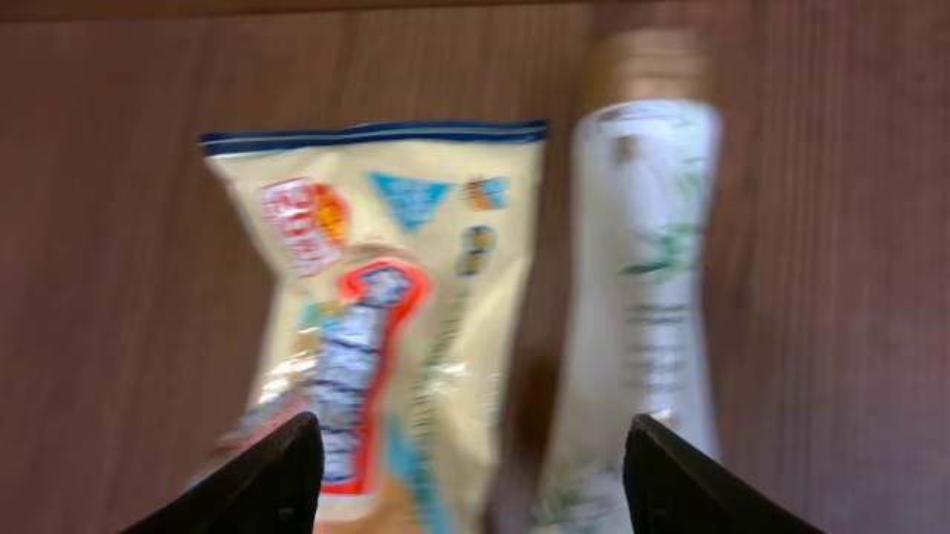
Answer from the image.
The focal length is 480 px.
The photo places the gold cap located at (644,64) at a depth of 16.2 cm.
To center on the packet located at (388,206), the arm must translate left.
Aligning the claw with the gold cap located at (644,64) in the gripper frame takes 5.8 cm right and 6.6 cm up.
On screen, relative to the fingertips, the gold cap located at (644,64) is higher.
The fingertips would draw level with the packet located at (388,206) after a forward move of 11.4 cm.
